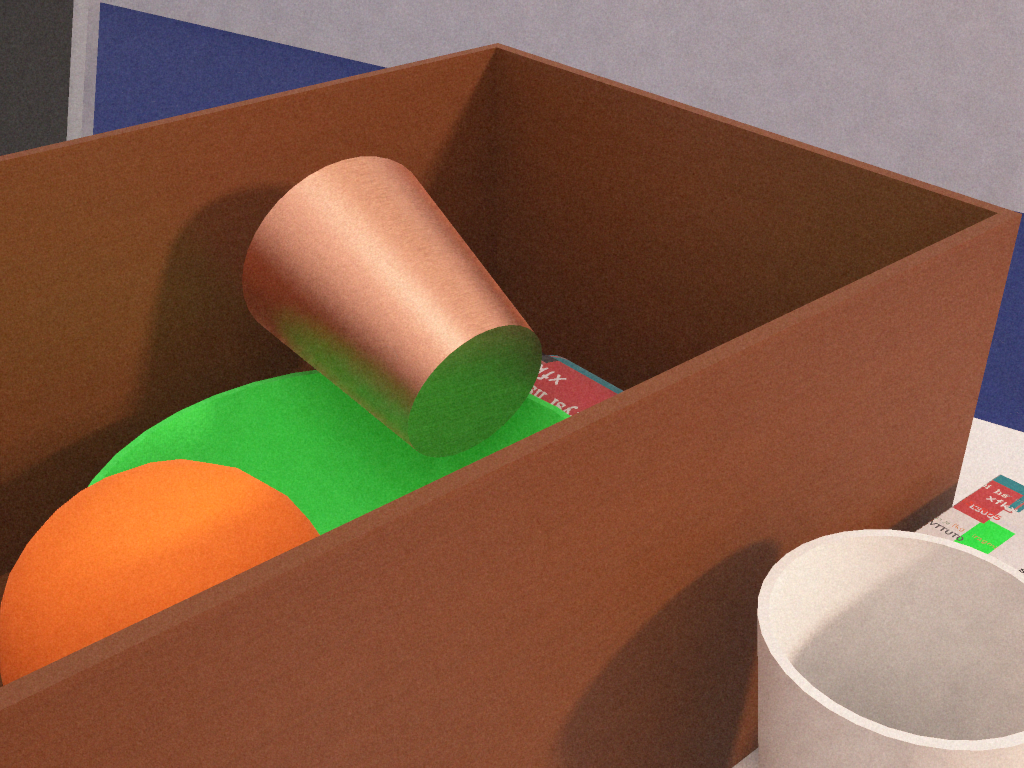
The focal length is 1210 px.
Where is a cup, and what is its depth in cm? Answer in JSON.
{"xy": [391, 305], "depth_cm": 42.3}
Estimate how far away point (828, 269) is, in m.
0.45
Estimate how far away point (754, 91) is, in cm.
277.1
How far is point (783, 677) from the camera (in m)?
0.30
